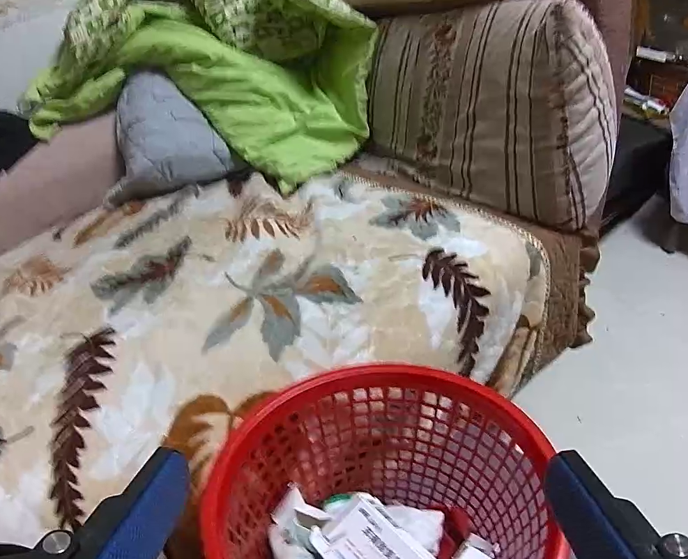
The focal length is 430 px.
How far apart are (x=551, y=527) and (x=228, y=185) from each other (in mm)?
711

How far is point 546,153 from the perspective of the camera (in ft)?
1.59

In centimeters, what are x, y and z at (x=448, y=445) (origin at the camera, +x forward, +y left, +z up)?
(29.9, -7.9, -12.5)

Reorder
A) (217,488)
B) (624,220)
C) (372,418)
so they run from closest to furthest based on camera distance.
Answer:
(217,488)
(372,418)
(624,220)

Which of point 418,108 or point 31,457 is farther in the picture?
point 418,108

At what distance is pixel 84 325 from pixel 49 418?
134mm

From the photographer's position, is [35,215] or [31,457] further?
[35,215]

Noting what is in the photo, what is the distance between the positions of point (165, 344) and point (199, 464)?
0.410 feet

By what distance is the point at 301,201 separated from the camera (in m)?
0.62

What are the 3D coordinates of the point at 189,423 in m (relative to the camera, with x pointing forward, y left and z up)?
(0.277, 0.110, -0.099)

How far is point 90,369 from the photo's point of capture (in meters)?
0.32

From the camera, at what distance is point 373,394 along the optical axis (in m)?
0.30

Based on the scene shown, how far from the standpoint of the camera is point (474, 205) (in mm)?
584

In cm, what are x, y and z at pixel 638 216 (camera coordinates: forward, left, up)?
(162.9, -134.7, 33.3)

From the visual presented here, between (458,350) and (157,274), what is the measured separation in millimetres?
341

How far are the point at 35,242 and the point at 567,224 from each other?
85.9cm

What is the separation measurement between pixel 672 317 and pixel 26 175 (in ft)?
5.61

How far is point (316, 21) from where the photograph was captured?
30.70 inches

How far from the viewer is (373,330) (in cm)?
36.6

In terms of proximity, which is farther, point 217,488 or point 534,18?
point 534,18

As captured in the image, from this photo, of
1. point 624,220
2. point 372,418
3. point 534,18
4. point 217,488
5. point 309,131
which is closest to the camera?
point 217,488

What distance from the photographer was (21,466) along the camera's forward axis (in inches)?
8.88

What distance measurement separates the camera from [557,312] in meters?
0.53
